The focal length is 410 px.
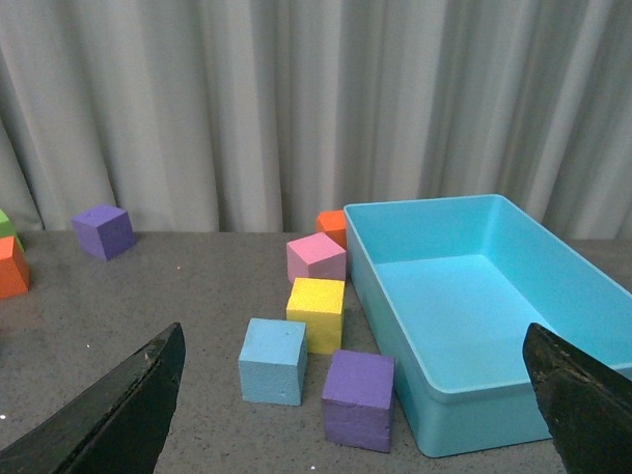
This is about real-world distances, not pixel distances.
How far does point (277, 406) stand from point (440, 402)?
174 mm

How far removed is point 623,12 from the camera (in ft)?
1.908

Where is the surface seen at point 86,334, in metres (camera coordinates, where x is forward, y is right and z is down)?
(0.500, -0.282, 0.120)

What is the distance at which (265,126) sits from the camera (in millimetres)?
636

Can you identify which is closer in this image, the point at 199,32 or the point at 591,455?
the point at 591,455

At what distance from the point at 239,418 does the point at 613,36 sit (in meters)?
0.713

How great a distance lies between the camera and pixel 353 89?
0.641 metres

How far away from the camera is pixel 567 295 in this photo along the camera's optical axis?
48.1 centimetres

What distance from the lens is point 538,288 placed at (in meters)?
0.529

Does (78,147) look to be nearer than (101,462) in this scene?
No

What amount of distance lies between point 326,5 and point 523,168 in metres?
0.413

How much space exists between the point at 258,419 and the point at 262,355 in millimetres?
65

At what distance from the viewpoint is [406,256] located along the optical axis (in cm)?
63.9

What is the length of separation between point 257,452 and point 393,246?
0.357m

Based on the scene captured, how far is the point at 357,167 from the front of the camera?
71.7cm

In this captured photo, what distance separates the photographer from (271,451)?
0.372m

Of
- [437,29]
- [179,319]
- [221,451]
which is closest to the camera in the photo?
[221,451]

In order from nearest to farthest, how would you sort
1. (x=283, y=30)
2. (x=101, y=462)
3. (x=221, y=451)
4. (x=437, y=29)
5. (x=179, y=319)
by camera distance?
(x=101, y=462) → (x=221, y=451) → (x=179, y=319) → (x=437, y=29) → (x=283, y=30)

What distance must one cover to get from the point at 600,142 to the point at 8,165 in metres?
0.961

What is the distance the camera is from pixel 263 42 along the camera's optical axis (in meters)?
0.579

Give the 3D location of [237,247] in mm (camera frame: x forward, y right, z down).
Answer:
(684, -131, 17)

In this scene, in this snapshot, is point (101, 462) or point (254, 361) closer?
point (101, 462)

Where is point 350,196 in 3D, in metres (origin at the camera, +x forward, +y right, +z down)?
(0.733, 0.060, -0.071)
